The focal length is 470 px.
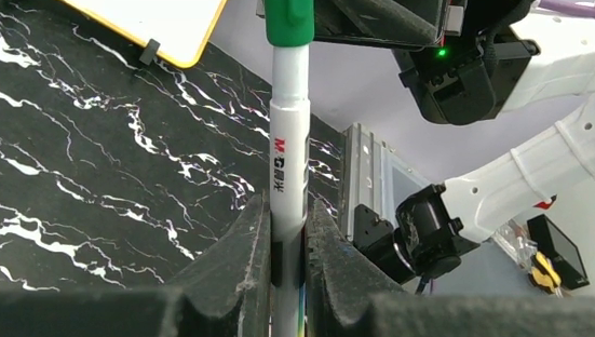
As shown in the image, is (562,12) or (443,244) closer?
(562,12)

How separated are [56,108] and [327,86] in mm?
426

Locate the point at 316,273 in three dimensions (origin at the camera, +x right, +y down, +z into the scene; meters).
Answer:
(0.004, 0.019, 0.087)

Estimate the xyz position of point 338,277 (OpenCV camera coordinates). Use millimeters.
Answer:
(7, 20, 85)

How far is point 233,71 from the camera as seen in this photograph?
2.183ft

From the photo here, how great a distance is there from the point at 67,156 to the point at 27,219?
0.075m

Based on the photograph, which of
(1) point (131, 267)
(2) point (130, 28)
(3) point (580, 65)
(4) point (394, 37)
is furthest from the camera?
(2) point (130, 28)

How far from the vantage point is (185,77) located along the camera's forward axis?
58.9 centimetres

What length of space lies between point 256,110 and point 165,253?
278mm

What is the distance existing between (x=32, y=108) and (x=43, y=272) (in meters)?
0.162

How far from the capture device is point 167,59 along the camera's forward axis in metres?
0.548

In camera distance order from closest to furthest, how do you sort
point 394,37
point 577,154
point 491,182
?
1. point 394,37
2. point 577,154
3. point 491,182

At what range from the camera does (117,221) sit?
1.359 feet

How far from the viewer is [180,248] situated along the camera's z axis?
17.36 inches

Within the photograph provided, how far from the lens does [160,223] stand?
1.451 feet

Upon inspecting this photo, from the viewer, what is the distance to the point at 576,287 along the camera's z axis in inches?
96.97

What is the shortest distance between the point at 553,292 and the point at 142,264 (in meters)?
0.817

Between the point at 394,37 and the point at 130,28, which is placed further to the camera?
the point at 130,28

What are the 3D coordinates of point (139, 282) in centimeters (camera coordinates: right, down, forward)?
(-13.3, 9.6, 39.6)

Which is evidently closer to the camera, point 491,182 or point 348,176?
point 491,182

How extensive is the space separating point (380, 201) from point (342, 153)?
0.096 metres

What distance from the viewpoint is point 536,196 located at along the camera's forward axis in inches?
18.23

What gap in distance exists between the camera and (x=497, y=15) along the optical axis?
0.844ft
